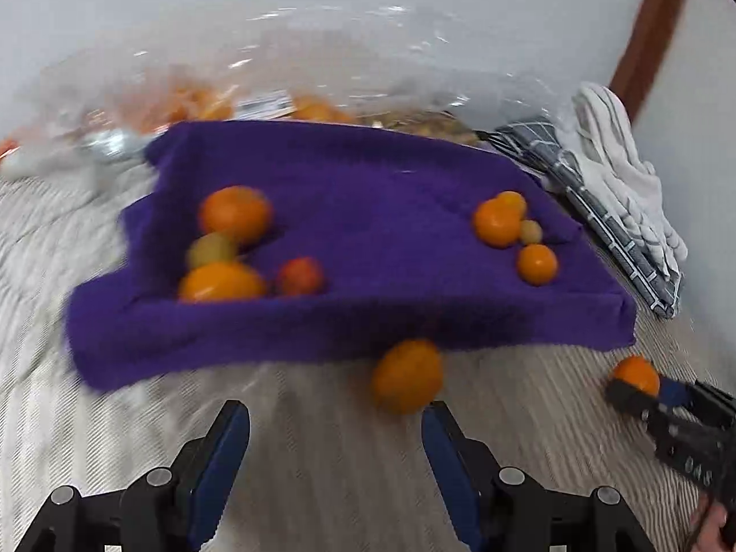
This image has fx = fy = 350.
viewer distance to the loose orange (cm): 15.0
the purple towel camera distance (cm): 25.0
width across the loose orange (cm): 3.3
